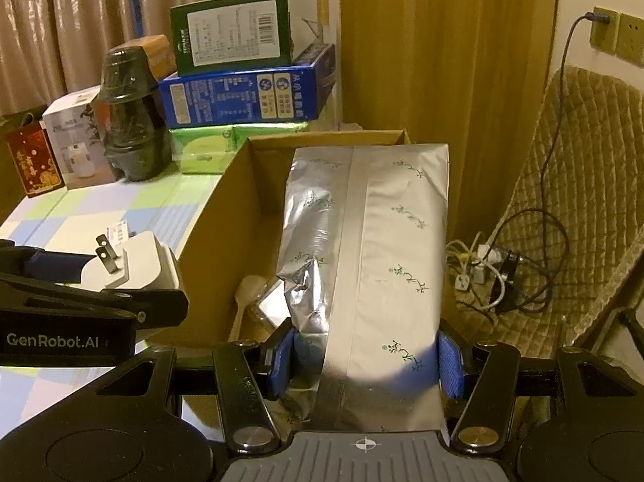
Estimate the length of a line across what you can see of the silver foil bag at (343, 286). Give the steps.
Actual size ≈ 5.3 cm
Edge pixels: (285, 285), (441, 288)
Apparent size = √((441 − 285)² + (288 − 285)²) = 156 px
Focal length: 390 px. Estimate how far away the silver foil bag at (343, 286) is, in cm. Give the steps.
Distance from the camera = focal length × actual size / apparent size = 390 × 5.3 / 156 = 13.2 cm
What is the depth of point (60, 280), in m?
0.17
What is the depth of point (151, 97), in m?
0.58
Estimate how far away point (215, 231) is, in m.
0.36
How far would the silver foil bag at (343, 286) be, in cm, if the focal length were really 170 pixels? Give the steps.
Distance from the camera = focal length × actual size / apparent size = 170 × 5.3 / 156 = 5.8 cm
